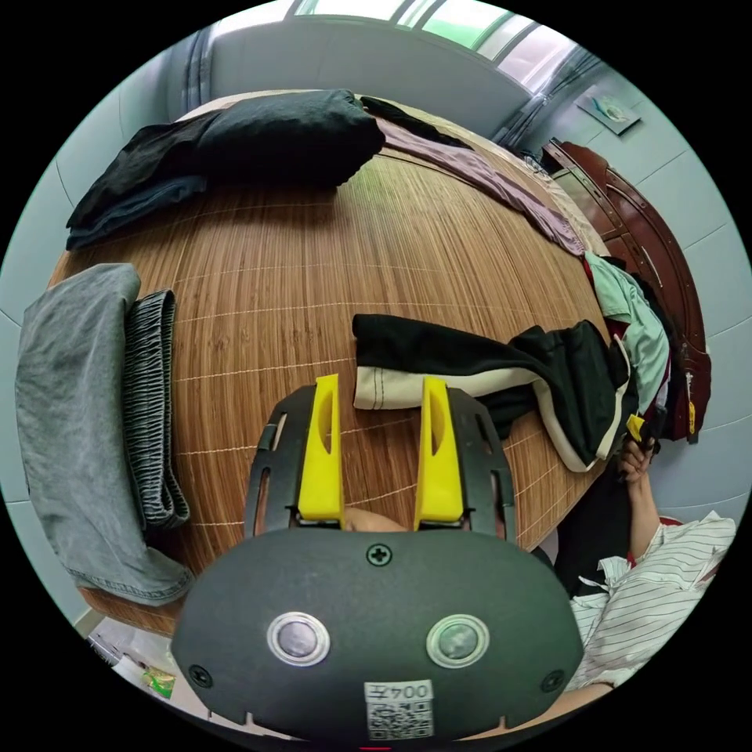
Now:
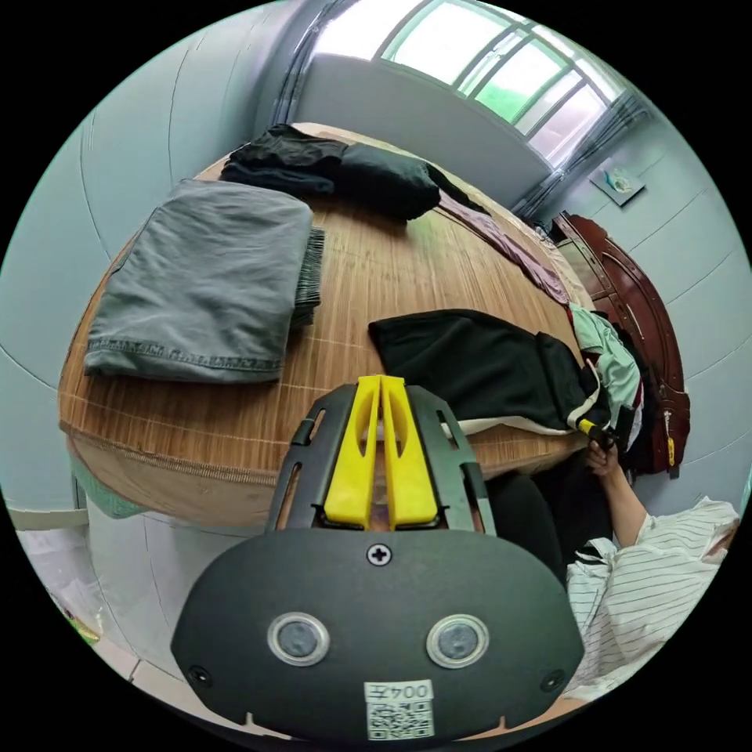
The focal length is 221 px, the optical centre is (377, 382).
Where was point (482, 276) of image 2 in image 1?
[478, 251]
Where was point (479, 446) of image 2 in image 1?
hidden
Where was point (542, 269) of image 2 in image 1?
[548, 211]
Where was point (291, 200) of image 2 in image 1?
[105, 277]
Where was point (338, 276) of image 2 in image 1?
[206, 381]
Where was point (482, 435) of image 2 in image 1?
hidden
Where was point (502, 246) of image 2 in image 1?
[497, 190]
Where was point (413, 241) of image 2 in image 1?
[349, 224]
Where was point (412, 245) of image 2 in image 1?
[347, 233]
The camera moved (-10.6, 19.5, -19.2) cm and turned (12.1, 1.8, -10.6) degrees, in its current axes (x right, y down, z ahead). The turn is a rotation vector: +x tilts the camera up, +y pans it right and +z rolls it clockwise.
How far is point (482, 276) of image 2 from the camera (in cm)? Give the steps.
In image 1: (478, 251)
Lens distortion: too large to triangulate
Depth by eye ≈ 58.7 cm
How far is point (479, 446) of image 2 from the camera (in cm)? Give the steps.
In image 1: hidden, so can't triangulate
Depth by eye ≈ 35.5 cm
